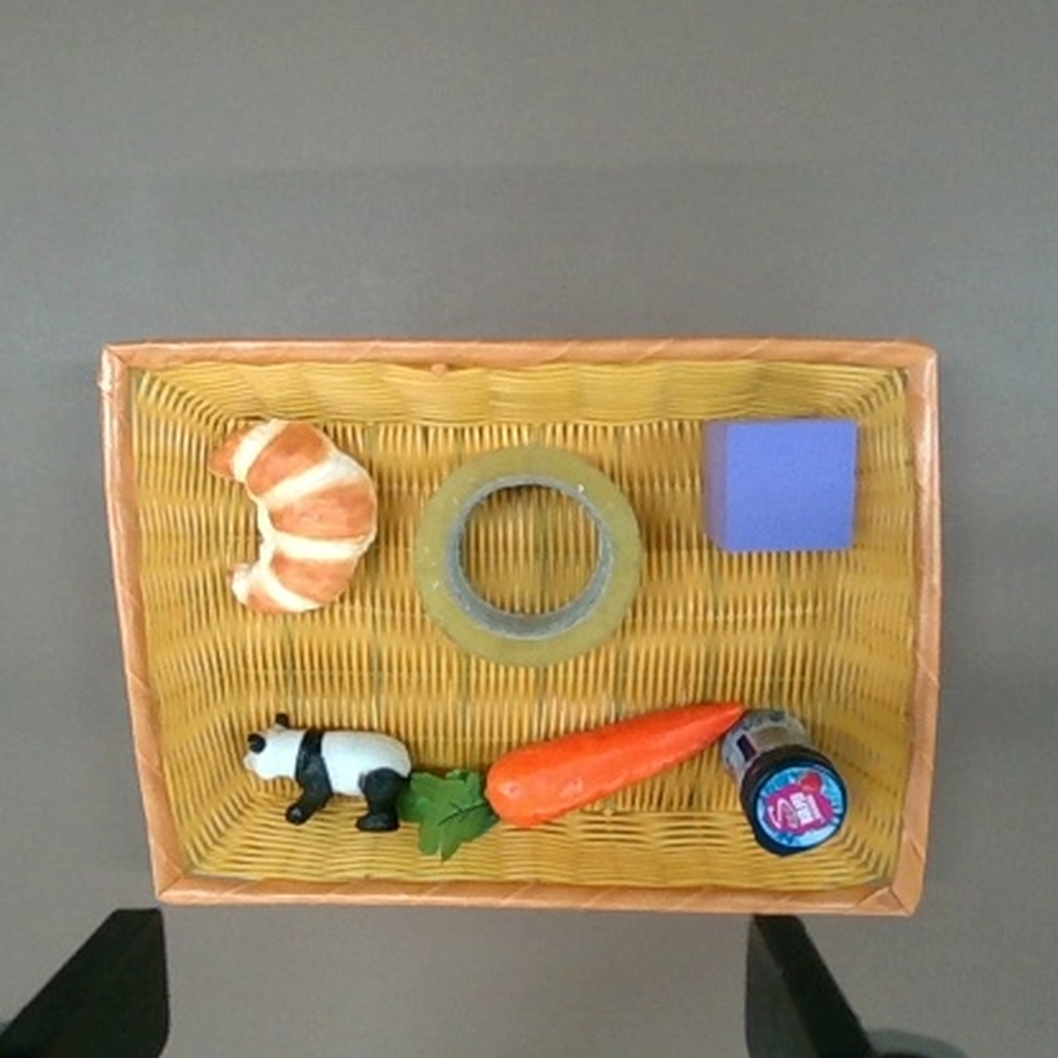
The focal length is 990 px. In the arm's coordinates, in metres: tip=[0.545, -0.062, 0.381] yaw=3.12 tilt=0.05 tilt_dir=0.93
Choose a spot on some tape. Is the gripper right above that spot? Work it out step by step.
Tape: at (495, 633)
Where the gripper would land: (519, 636)
Error right in the image ≈ -0.011 m
Error up in the image ≈ 0.001 m
Image right, in the arm's axes = (cos(yaw), sin(yaw)) = (cos(3.12), sin(3.12)) = (-1.000, 0.022)
Image up, in the arm's axes = (-sin(yaw), cos(yaw)) = (-0.022, -1.000)
Move = error right · image right + error up · image up = -0.011 · (-1.000, 0.022) + 0.001 · (-0.022, -1.000) = (0.011, -0.001) m
New position = tip + move = (0.545, -0.062) + (0.011, -0.001) = (0.556, -0.063) m
Distance to move = √(0.011² + (-0.001)²) = 0.011 m
Lined up (within 0.02 m)? 0.011 < 0.02, so yes
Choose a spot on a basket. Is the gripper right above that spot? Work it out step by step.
Basket: at (824, 638)
Where the gripper would land: (519, 636)
Error right in the image ≈ 0.164 m
Error up in the image ≈ -0.011 m
Image right, in the arm's axes = (cos(yaw), sin(yaw)) = (cos(3.12), sin(3.12)) = (-1.000, 0.022)
Image up, in the arm's axes = (-sin(yaw), cos(yaw)) = (-0.022, -1.000)
Move = error right · image right + error up · image up = 0.164 · (-1.000, 0.022) + (-0.011) · (-0.022, -1.000) = (-0.164, 0.015) m
New position = tip + move = (0.545, -0.062) + (-0.164, 0.015) = (0.381, -0.047) m
Distance to move = √((-0.164)² + 0.015²) = 0.165 m
Lined up (within 0.02 m)? 0.165 ≥ 0.02, so no
